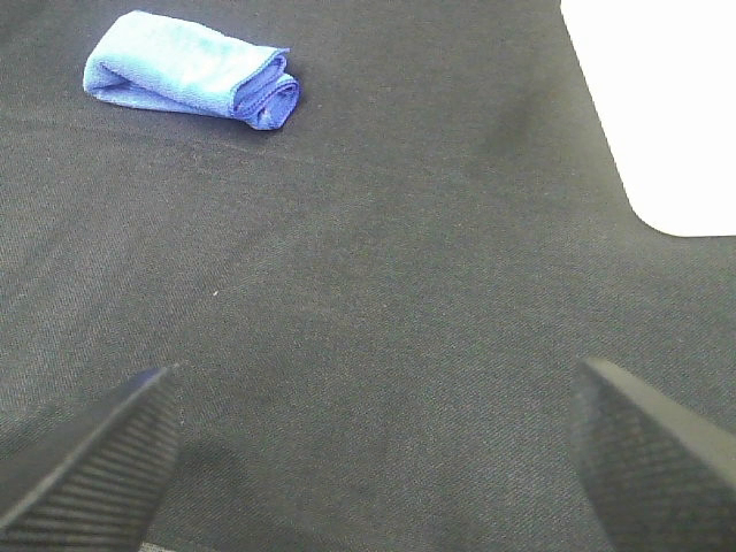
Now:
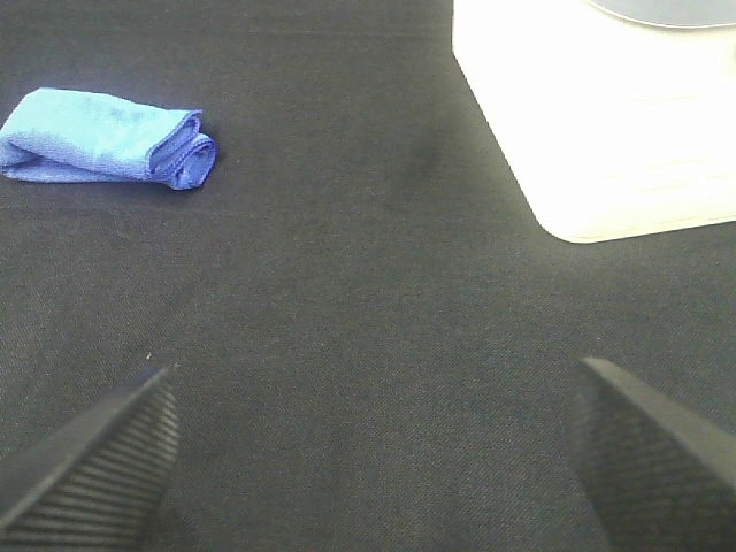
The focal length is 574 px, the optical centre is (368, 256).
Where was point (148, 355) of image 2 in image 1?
[216, 292]
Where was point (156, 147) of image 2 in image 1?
[241, 84]
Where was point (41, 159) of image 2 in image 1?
[130, 84]
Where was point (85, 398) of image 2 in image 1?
[153, 325]
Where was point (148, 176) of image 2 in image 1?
[231, 113]
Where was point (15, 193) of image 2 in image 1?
[102, 115]
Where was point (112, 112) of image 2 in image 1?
[201, 42]
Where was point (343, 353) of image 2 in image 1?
[405, 317]
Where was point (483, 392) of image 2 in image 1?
[546, 378]
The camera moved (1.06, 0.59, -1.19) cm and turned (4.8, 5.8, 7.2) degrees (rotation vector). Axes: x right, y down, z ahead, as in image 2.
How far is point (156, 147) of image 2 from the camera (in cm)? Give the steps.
In image 1: (241, 84)
Lens distortion: small
Without the rotation = (241, 84) rotated by (-4.8, -5.8, -7.2) degrees = (164, 152)
Parallax in x = 164 - 156 = 8 px, too small to triangulate
Depth by eye: about 46.7 cm
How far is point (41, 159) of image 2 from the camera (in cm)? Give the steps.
In image 1: (130, 84)
Lens distortion: small
Without the rotation = (130, 84) rotated by (-4.8, -5.8, -7.2) degrees = (47, 163)
Parallax in x = 47 - 41 = 6 px, too small to triangulate
Depth by eye: about 49.9 cm
